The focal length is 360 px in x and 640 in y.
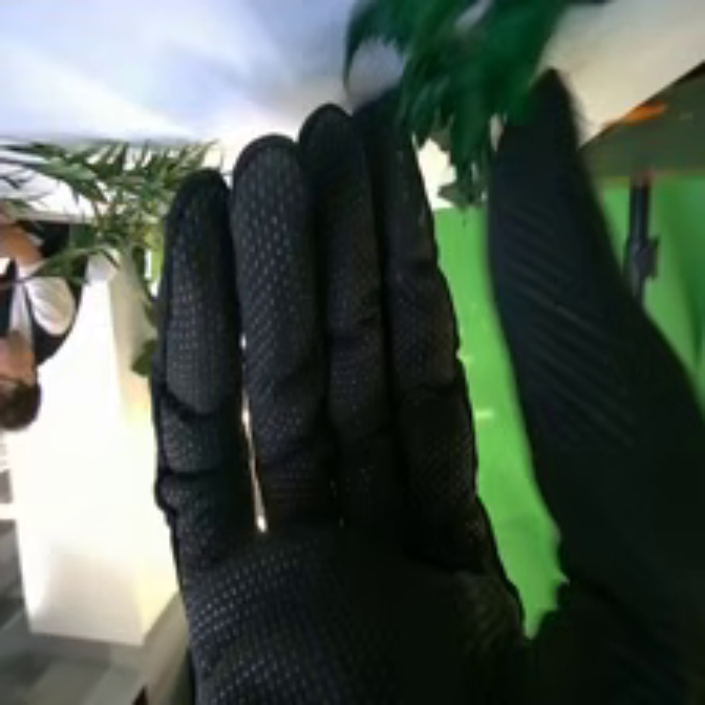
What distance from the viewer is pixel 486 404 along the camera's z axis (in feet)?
4.275

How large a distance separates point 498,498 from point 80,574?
3363 mm

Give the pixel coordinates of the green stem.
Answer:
(457, 80)

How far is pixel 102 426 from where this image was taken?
278.8 cm

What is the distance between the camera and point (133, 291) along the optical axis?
285.9 centimetres

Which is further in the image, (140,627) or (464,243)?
(140,627)

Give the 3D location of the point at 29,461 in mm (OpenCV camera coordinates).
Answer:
(-2697, 518, 2918)

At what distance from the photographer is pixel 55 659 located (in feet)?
10.022

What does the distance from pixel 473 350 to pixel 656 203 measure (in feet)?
2.047

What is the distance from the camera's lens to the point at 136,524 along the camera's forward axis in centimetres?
289.0

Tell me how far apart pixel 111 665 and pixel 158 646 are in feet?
1.284

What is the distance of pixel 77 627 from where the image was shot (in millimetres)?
3006

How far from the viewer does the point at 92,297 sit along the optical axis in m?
2.688

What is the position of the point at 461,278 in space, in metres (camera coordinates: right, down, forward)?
(0.381, -0.146, 1.288)

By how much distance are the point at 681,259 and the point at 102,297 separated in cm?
335.5

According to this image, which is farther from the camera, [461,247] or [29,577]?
[29,577]

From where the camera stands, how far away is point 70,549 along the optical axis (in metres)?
2.941
